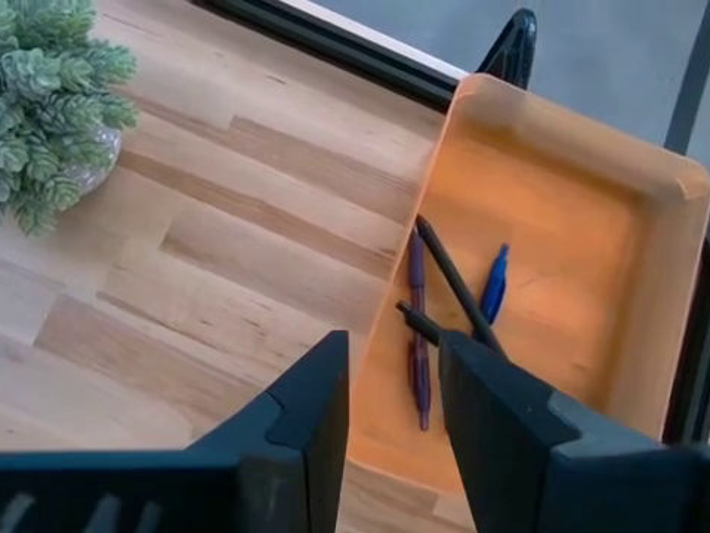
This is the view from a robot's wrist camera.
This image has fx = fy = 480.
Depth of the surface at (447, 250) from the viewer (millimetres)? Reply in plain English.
The distance from the camera to the surface at (447, 250) is 359 millimetres.
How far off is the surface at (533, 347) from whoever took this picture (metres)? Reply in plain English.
Seen from the camera, the surface at (533, 347) lies at a depth of 0.353 metres.
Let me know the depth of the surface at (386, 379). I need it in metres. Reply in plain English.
In camera coordinates, the surface at (386, 379) has a depth of 0.335 metres.
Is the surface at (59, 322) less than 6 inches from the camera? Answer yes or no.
no
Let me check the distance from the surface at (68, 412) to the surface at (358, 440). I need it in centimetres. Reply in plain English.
The real-world distance between the surface at (68, 412) and the surface at (358, 440) is approximately 19.0 centimetres.
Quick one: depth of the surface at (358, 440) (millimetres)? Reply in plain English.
The surface at (358, 440) is at a depth of 326 millimetres.
